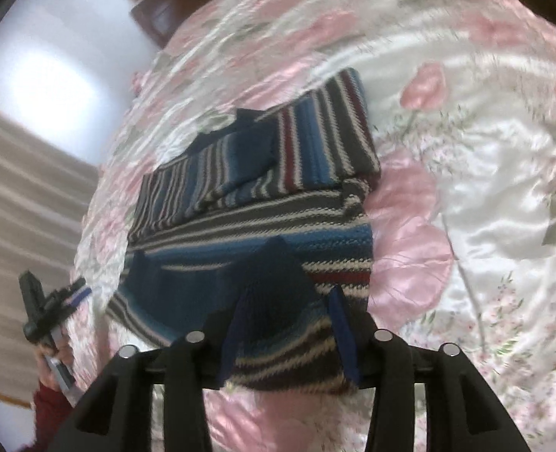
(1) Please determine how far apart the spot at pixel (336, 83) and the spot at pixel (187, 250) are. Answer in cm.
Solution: 32.4 cm
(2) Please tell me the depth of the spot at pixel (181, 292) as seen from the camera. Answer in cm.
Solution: 31.6 cm
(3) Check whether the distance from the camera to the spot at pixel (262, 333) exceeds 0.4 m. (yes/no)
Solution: no
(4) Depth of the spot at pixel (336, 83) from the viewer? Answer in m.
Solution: 0.263 m
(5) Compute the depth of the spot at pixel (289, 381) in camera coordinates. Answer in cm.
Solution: 18.1 cm
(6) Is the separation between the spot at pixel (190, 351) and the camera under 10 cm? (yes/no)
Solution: yes
